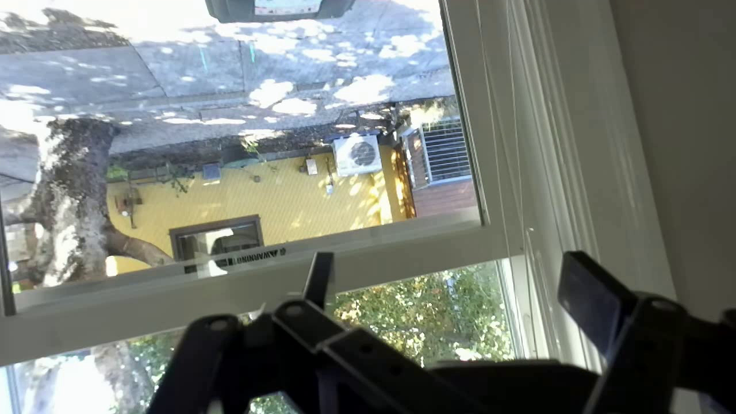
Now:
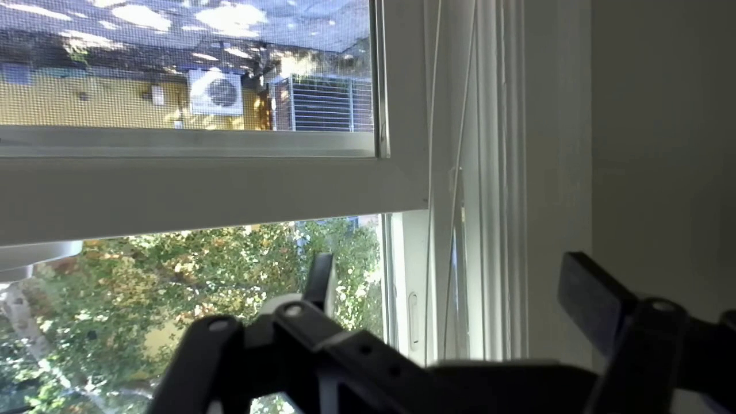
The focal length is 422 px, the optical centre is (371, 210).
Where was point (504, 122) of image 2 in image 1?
[568, 189]
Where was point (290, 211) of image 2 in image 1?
[430, 267]
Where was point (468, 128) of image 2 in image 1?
[544, 195]
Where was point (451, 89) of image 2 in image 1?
[527, 170]
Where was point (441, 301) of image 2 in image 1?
[546, 318]
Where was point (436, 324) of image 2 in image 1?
[545, 335]
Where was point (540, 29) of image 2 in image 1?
[585, 119]
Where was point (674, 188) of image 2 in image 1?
out of view
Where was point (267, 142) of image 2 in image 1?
[411, 226]
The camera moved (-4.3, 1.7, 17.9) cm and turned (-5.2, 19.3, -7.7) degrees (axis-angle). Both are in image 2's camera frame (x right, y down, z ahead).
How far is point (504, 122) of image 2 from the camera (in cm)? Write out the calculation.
Same point in image 1: (568, 189)
Lens distortion: small
Without the rotation = (568, 189) rotated by (5.2, -19.3, 7.7) degrees = (418, 169)
Disparity in x = 418 - 504 = -86 px
Pixels from centre = 418 - 371 = 47 px
Depth = (focal length * move right - pixels from centre * move ahead) / disparity = (422 * (-4.3) - 47 * 17.9) / (-86) = (-1814.6 - 841.3) / (-86) = -2655.9 / (-86) = 30.9 cm
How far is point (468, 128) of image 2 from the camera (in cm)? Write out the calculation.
Same point in image 1: (544, 195)
Lens distortion: small
Without the rotation = (544, 195) rotated by (5.2, -19.3, 7.7) degrees = (397, 171)
Disparity in x = 397 - 468 = -71 px
Pixels from centre = 397 - 371 = 26 px
Depth = (focal length * move right - pixels from centre * move ahead) / disparity = (422 * (-4.3) - 26 * 17.9) / (-71) = (-1814.6 - 465.4) / (-71) = -2280 / (-71) = 32.1 cm
